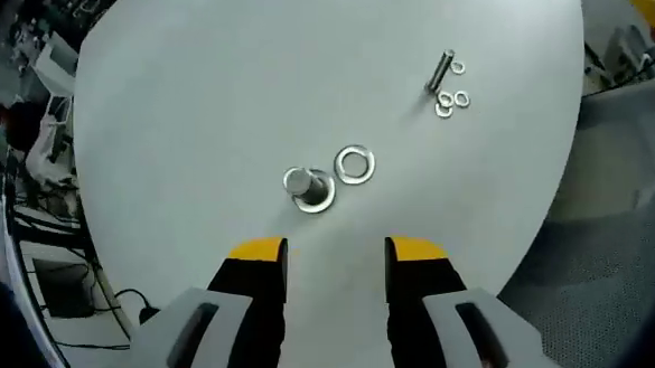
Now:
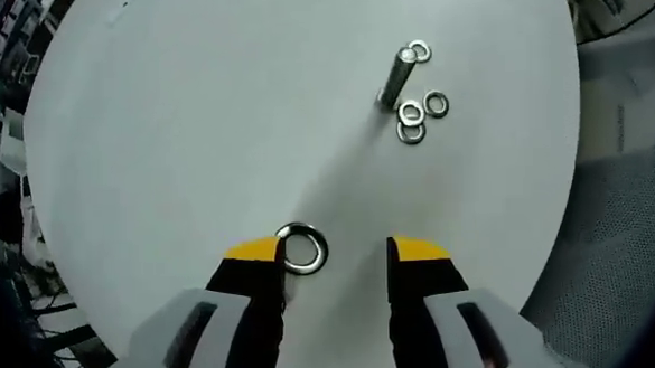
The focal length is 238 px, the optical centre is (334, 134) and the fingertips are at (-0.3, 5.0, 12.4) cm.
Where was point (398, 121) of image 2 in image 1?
[436, 101]
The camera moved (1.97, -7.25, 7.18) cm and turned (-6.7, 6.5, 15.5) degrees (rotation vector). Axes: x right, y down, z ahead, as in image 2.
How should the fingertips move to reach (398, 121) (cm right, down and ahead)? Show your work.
In image 1: (436, 101)
Lens distortion: too large to triangulate
Depth by eye: about 15.5 cm
Right of the camera = (x - centre x) * depth / focal length = (398 - 334) * 15.5 / 238 = 4.2 cm
Down from the camera = (y - centre y) * depth / focal length = (121 - 134) * 15.5 / 238 = -0.8 cm
From the fingertips = (right, down, depth) - fingertips = (4.2, -0.8, 15.5) - (-0.3, 5.0, 12.4) = (4.5, -5.8, 3.1) cm
Would closing now pinch that exact spot? no
